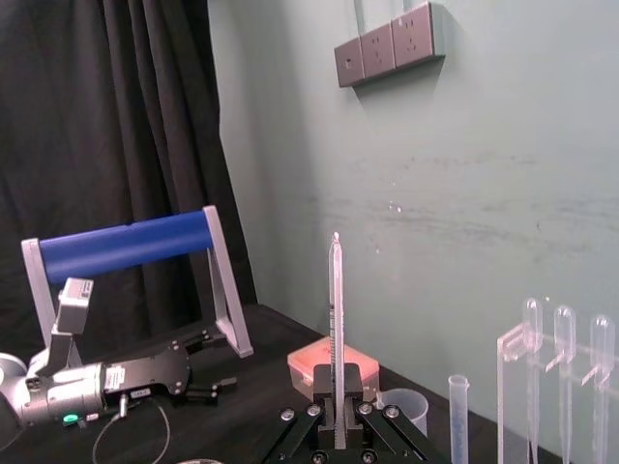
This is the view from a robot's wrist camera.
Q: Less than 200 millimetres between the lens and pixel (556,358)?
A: no
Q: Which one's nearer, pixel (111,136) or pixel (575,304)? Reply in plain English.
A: Pixel (575,304) is the nearer one.
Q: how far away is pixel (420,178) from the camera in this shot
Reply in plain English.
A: I'd say 796 millimetres.
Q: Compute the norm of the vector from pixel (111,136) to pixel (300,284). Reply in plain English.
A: Straight line: 749 millimetres.
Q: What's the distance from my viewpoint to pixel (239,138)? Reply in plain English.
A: It's roughly 1421 millimetres from the lens.
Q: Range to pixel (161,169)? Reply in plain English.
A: Approximately 1123 millimetres.
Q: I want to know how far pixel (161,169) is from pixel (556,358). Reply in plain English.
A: Looks like 1091 millimetres.
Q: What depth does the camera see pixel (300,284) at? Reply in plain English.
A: Roughly 1328 millimetres.
